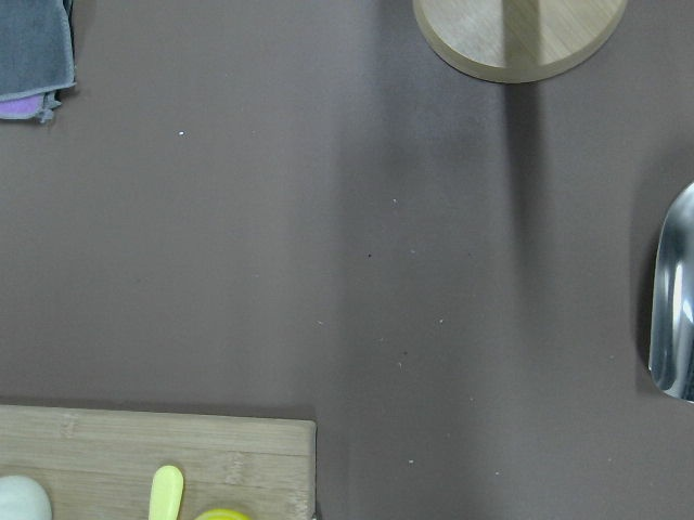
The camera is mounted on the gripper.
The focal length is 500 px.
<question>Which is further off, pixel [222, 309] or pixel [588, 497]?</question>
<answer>Pixel [222, 309].</answer>
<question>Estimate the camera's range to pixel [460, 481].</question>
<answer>33.2 cm.</answer>
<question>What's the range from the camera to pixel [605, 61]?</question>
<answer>34.8 cm.</answer>
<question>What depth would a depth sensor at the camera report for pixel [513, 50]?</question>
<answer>35.0 cm.</answer>
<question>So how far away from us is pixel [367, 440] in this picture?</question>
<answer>34.7 cm.</answer>
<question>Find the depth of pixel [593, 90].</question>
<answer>34.7 cm.</answer>
